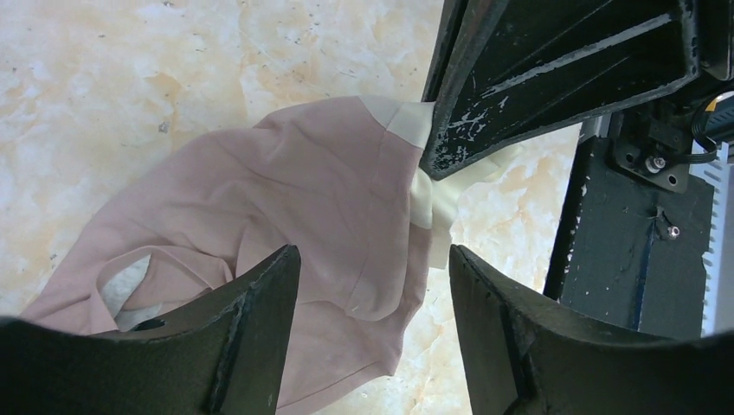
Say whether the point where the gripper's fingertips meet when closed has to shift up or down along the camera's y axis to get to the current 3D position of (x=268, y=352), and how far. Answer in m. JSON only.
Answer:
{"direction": "down", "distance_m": 0.022}

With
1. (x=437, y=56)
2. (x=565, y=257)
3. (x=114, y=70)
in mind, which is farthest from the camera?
(x=565, y=257)

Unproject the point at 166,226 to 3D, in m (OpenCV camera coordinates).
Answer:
(-0.103, 0.010, 0.186)

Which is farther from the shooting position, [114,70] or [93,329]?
[114,70]

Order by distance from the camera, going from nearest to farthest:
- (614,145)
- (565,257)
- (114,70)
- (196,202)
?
1. (196,202)
2. (114,70)
3. (565,257)
4. (614,145)

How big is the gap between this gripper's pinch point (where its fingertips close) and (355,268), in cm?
3.2

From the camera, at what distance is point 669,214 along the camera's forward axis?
11.27 inches

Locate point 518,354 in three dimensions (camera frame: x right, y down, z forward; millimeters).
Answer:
(30, 30, 77)

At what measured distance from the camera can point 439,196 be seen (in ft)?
0.46

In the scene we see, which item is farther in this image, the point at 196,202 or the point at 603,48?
the point at 196,202

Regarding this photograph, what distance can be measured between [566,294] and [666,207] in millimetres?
116

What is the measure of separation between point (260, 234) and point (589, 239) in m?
0.23

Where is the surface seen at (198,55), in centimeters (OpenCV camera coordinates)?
(-11.0, -9.6, 23.4)

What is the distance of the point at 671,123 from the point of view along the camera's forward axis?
0.30 m

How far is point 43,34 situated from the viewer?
21.5 centimetres

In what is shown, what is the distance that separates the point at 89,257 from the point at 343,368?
5.62 inches

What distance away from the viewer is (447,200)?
144 millimetres

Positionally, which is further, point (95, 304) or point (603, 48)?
point (95, 304)

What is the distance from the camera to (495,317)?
0.298 ft

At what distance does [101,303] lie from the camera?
6.64 inches

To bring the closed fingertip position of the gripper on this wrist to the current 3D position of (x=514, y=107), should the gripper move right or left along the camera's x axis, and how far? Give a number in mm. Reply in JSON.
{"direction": "right", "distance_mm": 44}

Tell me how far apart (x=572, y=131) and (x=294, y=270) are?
25.5cm

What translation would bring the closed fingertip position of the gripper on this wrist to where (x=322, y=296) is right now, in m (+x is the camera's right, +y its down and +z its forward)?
(-0.027, 0.028, 0.047)

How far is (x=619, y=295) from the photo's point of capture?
0.869ft

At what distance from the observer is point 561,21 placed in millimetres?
97

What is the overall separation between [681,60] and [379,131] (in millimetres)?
84
